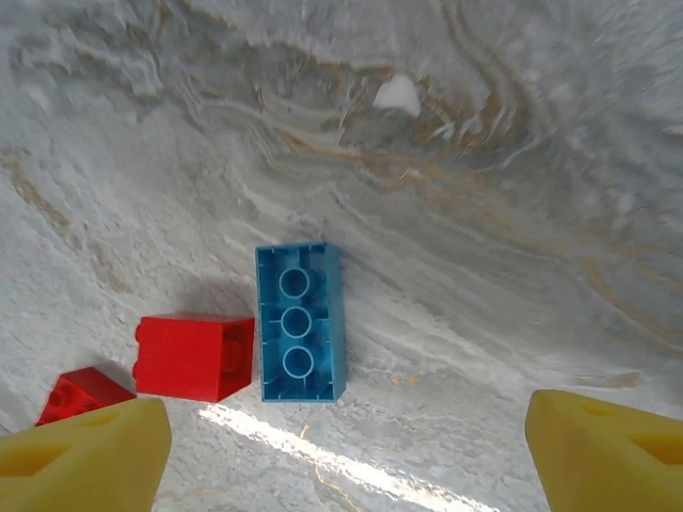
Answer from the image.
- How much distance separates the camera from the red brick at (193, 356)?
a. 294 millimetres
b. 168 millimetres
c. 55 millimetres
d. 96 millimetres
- b
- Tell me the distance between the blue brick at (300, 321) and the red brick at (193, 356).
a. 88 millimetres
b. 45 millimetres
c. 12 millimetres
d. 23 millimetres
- b
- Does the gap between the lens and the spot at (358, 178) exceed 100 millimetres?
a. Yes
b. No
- a
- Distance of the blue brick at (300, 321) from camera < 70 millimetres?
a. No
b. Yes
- a
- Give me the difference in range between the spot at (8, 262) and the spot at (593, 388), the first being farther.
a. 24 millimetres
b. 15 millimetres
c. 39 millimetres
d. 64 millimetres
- d
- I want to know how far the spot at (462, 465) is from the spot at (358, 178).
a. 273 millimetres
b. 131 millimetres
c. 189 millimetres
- b
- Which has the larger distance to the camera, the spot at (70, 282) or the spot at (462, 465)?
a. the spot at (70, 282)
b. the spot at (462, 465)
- a
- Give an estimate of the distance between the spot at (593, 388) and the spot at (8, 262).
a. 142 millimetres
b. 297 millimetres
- b
